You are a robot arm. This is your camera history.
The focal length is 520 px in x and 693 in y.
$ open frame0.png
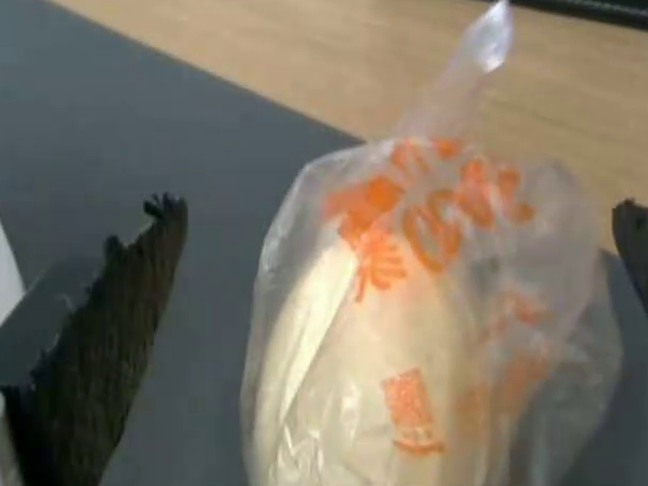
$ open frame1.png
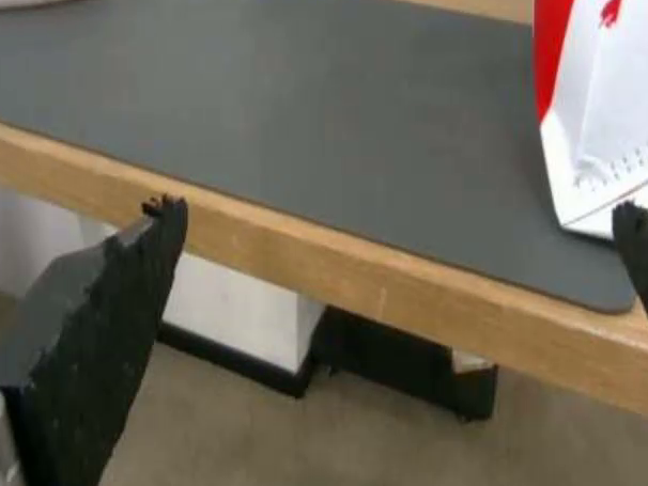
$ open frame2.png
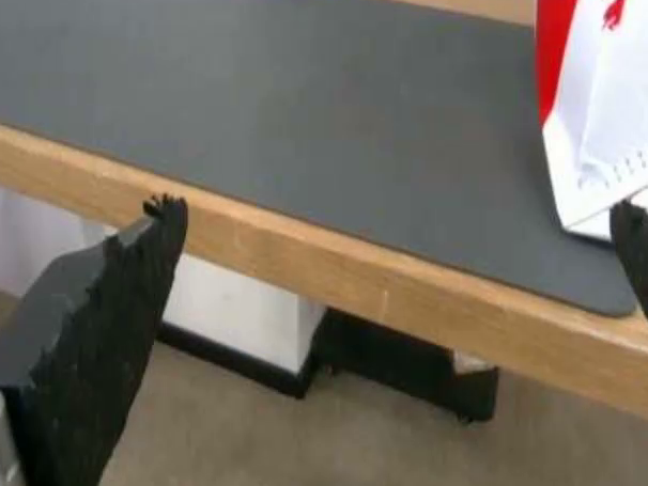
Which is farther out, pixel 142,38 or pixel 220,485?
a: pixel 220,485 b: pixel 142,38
a: pixel 220,485
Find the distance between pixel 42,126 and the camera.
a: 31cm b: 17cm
a: 31cm
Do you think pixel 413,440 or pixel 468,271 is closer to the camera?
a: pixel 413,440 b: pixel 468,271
b: pixel 468,271
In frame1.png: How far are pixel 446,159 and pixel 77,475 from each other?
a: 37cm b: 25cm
b: 25cm
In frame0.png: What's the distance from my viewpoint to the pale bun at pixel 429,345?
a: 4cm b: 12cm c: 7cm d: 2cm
b: 12cm
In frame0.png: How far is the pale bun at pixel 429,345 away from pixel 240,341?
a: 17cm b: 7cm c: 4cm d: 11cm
d: 11cm
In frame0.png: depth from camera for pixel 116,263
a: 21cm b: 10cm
b: 10cm
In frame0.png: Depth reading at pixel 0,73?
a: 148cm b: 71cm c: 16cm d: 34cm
d: 34cm
